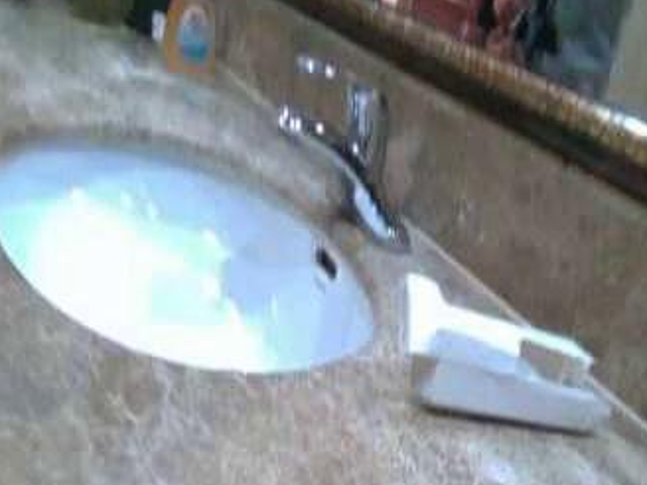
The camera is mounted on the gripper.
Query: Estimate, in the real 3D scene, the distance from the spot at pixel [107, 375] to the spot at pixel [105, 40]. Measure in centimeters.
Result: 81.8
Query: Estimate, in the real 3D scene, the distance from the spot at pixel [391, 340] to the spot at pixel [539, 387]. Measure in centimeters.
Result: 13.0
Query: Estimate, in the real 3D scene, the distance from the spot at pixel [486, 202] to the spot at pixel [290, 448]. Measure in centimeters.
Result: 36.9
Query: Please report the distance between the lens and the spot at pixel [391, 340]. Measure in centimeters.
Result: 54.3
Query: Please report the distance between the lens and the spot at pixel [105, 40]. Measure in centimeters.
Result: 113.4
Query: distance from camera to the spot at pixel [107, 375], in centimeters?
Result: 41.0
Query: Depth reading at the spot at pixel [290, 448], in centimeters?
Result: 39.3
